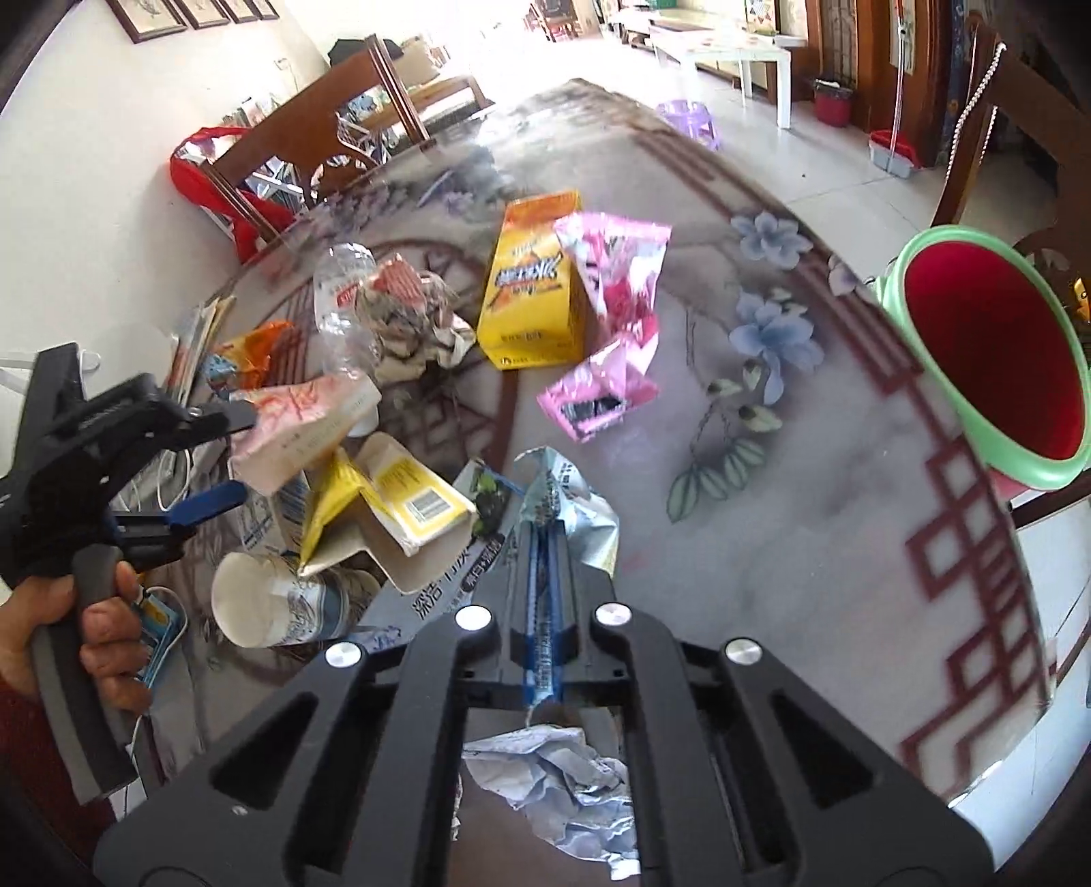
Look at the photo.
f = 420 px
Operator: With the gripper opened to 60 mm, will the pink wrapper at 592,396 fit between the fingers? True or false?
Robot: True
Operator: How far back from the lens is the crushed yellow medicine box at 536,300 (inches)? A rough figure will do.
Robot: 9 in
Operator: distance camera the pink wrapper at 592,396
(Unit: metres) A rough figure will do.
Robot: 0.18 m
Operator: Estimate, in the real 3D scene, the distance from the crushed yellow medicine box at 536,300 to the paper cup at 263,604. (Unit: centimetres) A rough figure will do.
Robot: 21 cm
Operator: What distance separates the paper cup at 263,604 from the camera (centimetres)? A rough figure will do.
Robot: 15 cm
